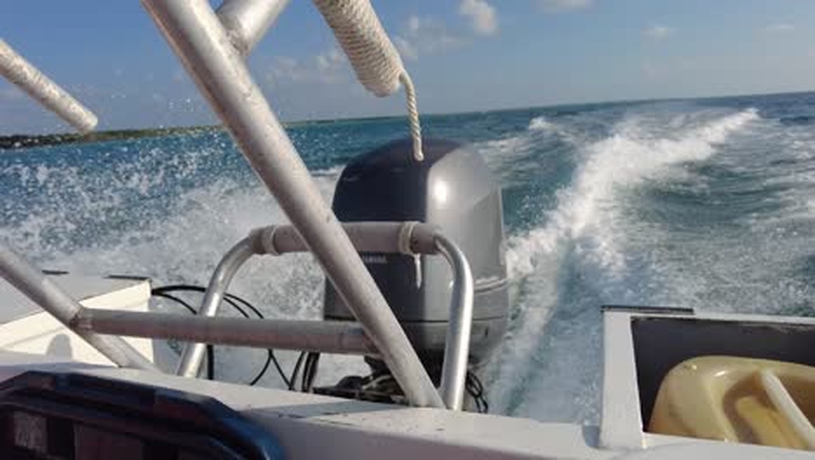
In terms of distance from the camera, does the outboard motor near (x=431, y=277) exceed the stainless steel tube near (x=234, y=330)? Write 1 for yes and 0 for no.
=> 1
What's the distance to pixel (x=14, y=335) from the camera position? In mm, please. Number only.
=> 2886
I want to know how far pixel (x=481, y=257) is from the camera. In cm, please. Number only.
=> 342.3
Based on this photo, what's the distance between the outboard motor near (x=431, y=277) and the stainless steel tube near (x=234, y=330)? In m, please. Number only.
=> 1.188
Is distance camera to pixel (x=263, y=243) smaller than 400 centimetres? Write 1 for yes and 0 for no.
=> 1
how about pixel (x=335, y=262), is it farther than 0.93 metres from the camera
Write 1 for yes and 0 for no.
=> 1
